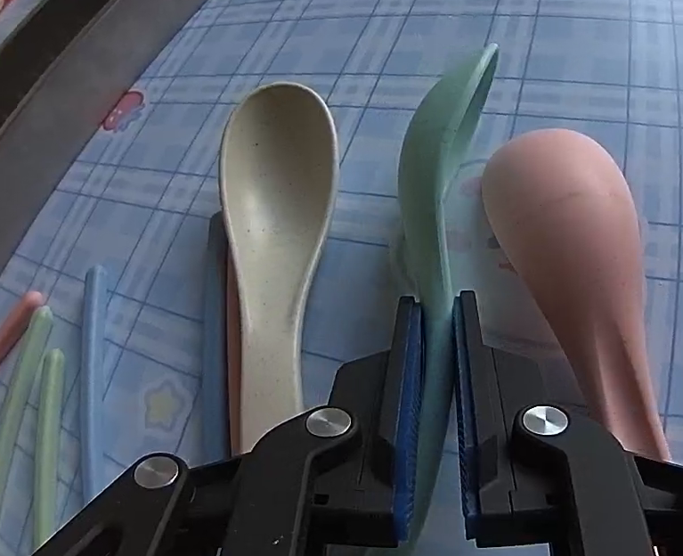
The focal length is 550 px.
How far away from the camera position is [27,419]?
0.17m

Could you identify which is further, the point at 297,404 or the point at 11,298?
the point at 11,298

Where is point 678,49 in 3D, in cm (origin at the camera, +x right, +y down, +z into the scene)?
(11.0, -7.3, 14.5)

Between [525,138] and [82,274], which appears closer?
[525,138]

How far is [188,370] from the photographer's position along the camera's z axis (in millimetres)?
156

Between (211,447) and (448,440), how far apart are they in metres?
0.06

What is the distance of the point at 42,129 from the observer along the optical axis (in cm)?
20.5

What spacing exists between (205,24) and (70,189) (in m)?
0.10

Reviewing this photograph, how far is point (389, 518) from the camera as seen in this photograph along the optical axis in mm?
71

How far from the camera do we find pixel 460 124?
0.12 meters

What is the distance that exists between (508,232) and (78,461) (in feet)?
0.48

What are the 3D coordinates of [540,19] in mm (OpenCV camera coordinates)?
(70, -92, 171)

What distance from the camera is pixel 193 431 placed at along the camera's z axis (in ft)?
0.48

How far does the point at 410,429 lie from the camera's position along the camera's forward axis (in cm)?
8.6

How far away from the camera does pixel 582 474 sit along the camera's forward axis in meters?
0.07

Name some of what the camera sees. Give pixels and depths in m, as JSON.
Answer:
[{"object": "pink spoon", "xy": [569, 216], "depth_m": 0.115}, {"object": "green spoon", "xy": [439, 144], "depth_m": 0.121}, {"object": "beige spoon", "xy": [277, 200], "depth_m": 0.157}]

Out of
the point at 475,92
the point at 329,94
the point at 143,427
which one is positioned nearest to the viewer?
the point at 475,92

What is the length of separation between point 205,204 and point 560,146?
0.12 metres
